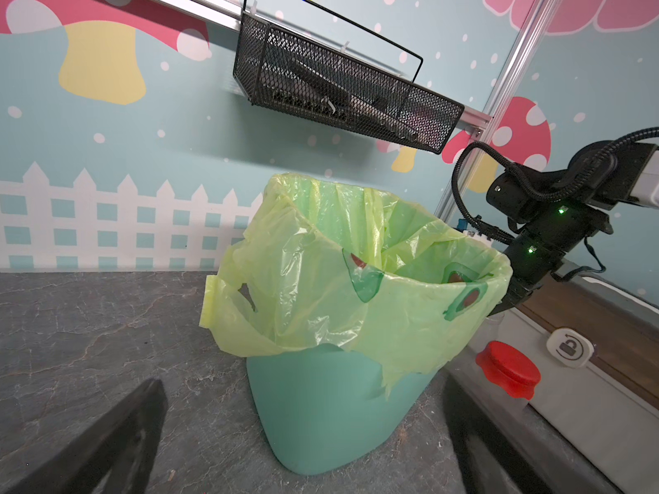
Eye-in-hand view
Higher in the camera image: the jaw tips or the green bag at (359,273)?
the green bag at (359,273)

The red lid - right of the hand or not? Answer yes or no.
yes

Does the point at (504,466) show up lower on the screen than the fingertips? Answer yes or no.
yes

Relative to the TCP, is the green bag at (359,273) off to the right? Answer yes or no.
yes

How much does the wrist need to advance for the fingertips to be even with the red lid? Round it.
~18 centimetres

